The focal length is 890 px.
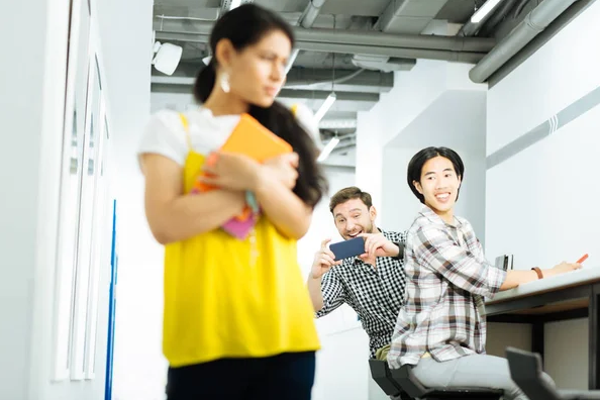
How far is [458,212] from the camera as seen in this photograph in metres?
9.79

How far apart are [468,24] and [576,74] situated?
2.02 metres

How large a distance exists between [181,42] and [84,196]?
6299 mm

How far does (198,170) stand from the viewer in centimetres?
148

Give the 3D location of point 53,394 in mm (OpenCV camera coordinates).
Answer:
(-727, 573, 2632)

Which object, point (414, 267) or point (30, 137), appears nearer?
point (30, 137)

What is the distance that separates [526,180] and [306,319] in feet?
20.3

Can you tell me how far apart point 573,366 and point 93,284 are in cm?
241

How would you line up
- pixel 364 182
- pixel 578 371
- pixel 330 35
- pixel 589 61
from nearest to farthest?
pixel 578 371 < pixel 589 61 < pixel 330 35 < pixel 364 182

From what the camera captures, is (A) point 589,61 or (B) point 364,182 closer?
(A) point 589,61

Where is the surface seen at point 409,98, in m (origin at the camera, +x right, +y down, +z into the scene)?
(1.17, -1.09, 9.56)

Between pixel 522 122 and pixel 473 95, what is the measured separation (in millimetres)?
1137

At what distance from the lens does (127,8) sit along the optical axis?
500 centimetres

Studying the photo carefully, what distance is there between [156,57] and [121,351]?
345 cm

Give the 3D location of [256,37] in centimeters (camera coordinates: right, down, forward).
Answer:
(-7, -28, 152)

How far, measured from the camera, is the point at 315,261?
2838mm

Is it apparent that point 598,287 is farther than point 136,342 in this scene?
No

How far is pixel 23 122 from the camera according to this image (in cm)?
214

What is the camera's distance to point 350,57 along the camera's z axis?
10.1m

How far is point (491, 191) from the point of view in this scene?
26.8 ft

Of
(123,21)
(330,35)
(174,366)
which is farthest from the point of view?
(330,35)

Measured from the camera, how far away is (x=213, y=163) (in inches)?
56.9

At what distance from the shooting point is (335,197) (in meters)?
3.92
